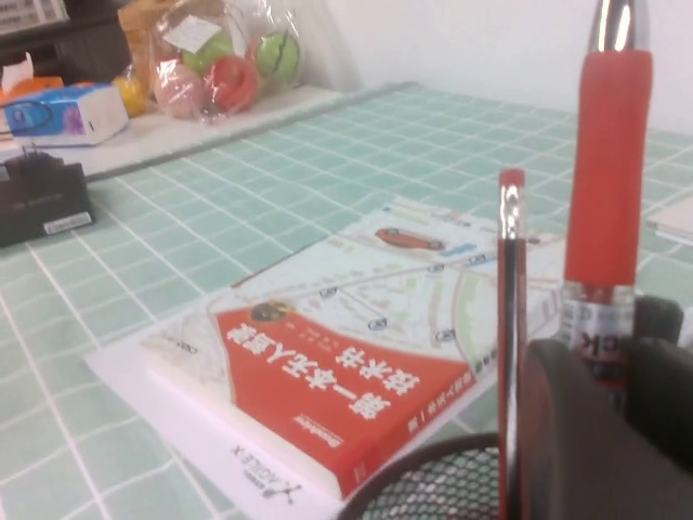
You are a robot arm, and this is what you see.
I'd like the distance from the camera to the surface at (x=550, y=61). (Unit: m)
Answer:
The surface at (x=550, y=61) is at a depth of 0.793 meters.
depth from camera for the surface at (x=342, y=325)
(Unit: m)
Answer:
The camera sees the surface at (x=342, y=325) at a depth of 0.390 meters.
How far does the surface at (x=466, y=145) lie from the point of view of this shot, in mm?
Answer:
From where the picture was taken, the surface at (x=466, y=145) is about 721 millimeters away.
